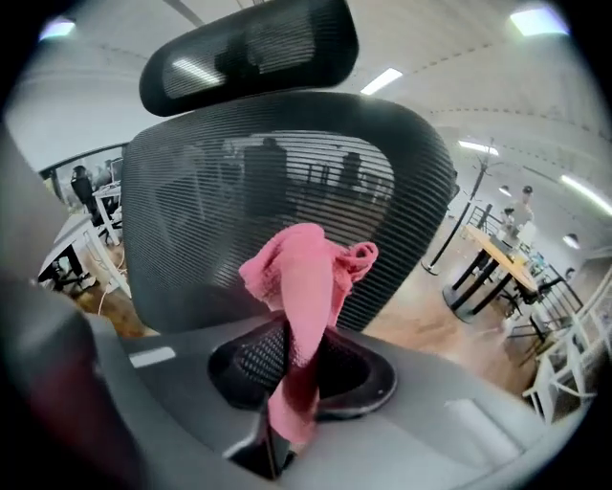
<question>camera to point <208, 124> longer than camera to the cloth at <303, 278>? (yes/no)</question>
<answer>Yes.</answer>
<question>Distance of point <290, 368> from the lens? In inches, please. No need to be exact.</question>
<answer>3</answer>
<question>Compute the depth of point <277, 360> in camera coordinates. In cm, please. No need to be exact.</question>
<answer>8</answer>
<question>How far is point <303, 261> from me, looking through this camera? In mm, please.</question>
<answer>81</answer>
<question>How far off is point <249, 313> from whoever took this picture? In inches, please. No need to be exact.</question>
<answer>5</answer>
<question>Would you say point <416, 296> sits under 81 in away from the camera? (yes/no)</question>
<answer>Yes.</answer>
